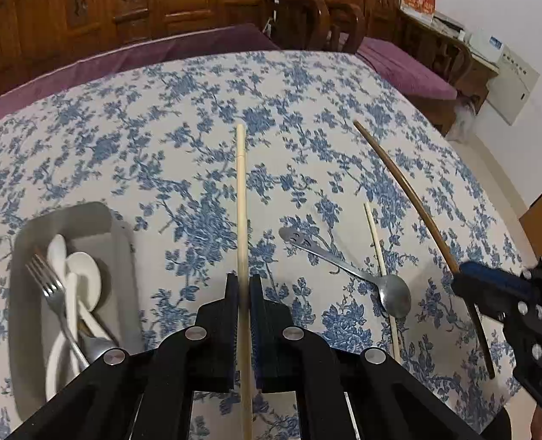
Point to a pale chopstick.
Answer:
[241,200]

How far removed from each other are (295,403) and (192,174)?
0.268m

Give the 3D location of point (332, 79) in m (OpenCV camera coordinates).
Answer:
(0.134, -0.291, 0.485)

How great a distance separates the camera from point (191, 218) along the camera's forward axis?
0.270 metres

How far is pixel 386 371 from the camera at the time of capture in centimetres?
6.1

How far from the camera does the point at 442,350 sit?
0.706 feet

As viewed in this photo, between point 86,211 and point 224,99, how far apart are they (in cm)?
29.0

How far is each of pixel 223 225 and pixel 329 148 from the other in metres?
0.190

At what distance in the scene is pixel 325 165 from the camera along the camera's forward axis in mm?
335

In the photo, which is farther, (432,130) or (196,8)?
(196,8)

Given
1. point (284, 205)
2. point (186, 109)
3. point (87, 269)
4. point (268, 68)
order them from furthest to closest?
point (268, 68) → point (186, 109) → point (284, 205) → point (87, 269)

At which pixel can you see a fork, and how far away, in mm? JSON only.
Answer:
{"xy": [50, 294], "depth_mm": 174}

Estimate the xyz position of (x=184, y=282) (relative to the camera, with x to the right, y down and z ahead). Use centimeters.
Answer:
(-8.0, 5.9, 23.2)

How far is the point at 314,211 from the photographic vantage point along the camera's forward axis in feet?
0.961

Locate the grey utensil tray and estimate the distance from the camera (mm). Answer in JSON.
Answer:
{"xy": [31, 225], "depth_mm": 183}

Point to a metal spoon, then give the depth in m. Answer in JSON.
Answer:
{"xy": [356, 272], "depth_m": 0.252}

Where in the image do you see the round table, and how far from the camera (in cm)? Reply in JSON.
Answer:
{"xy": [159, 118], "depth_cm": 35.7}

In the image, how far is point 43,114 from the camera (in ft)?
1.172

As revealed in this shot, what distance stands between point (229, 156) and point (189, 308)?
0.195 meters

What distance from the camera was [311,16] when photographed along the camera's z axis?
589 mm

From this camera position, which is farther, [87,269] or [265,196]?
[265,196]

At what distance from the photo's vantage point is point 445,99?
2.818ft

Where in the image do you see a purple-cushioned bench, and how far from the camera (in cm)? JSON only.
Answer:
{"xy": [407, 71], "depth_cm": 81.7}
